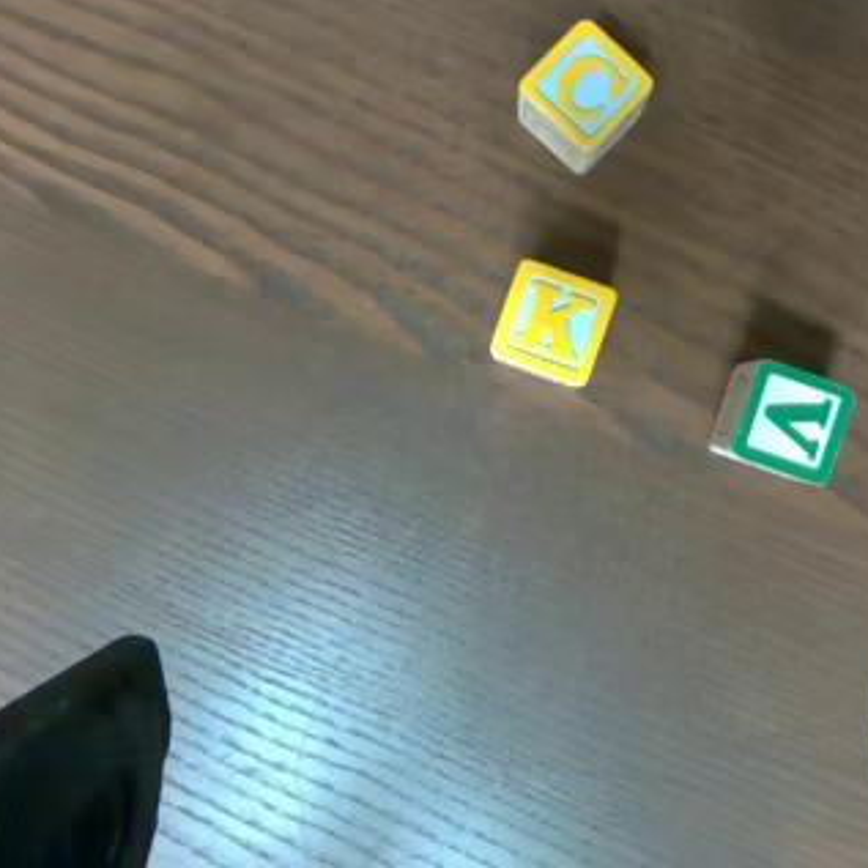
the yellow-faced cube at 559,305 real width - 0.030 meters
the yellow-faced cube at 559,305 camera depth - 0.260 meters
